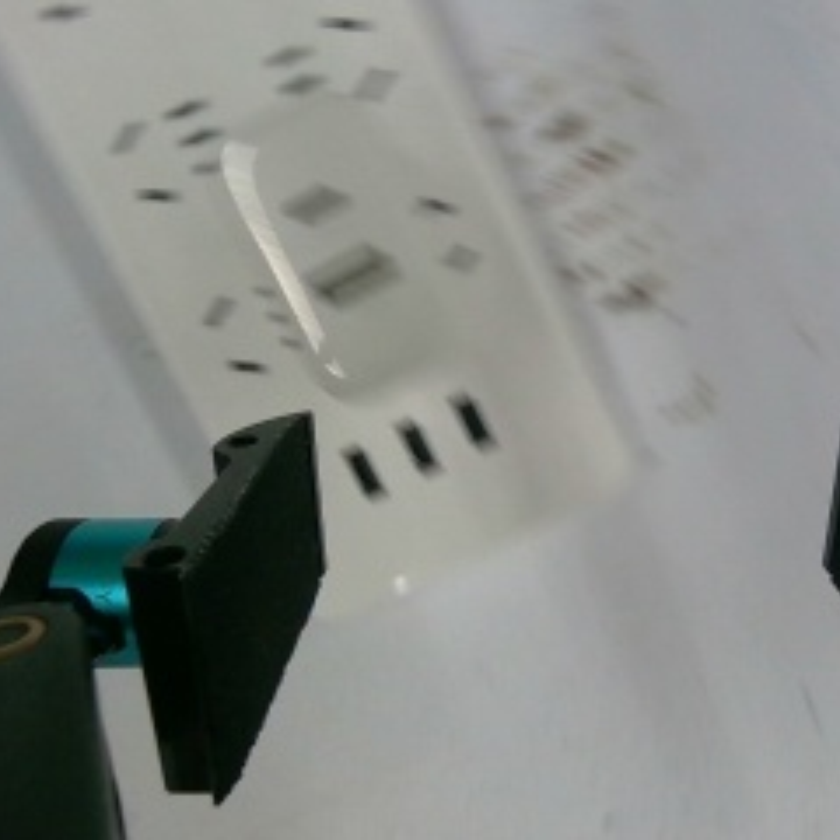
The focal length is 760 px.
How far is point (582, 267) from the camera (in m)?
0.197
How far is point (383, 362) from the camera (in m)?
0.172
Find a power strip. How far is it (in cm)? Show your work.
Position in the image: (400, 334)
Endpoints: (148, 326), (486, 142)
Size in pixels = sqrt((486 - 148)^2 + (326 - 142)^2) = 385 px
Physical size ≈ 8.6 cm
Distance from the camera = focal length * physical size / size in pixels = 760 * 8.6 / 385 = 17.0 cm
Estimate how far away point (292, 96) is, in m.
0.164
